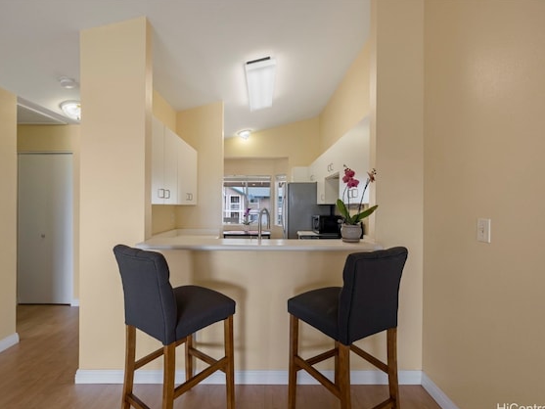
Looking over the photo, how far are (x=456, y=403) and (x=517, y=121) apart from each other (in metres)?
1.60

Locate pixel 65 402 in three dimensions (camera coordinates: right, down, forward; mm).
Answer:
(-1349, 1285, 1628)

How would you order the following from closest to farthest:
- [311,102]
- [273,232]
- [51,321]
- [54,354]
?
[54,354]
[51,321]
[311,102]
[273,232]

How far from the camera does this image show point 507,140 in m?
1.24

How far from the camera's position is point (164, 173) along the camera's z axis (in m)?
2.34

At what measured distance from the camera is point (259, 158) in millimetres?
5355

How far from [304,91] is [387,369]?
131 inches

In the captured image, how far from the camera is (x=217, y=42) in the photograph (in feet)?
6.91

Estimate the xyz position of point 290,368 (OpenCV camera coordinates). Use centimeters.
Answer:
(10, 98, 154)

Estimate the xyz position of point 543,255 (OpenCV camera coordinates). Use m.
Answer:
(1.09, 0.21, 1.08)

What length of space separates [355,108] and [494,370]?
8.44 feet

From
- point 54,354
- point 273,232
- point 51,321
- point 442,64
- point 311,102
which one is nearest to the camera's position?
point 442,64

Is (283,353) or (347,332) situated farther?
(283,353)

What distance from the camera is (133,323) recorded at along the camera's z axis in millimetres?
1383

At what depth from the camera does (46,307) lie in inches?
126

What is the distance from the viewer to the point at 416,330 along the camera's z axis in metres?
1.89

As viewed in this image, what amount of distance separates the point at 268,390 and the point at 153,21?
2731 millimetres

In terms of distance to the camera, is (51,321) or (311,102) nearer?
(51,321)

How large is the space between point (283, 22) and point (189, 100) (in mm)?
1625

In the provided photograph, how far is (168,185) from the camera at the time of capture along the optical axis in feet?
8.00

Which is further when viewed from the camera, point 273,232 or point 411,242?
point 273,232

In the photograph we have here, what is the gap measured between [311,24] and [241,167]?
3851 millimetres

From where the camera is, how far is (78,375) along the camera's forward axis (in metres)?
1.79
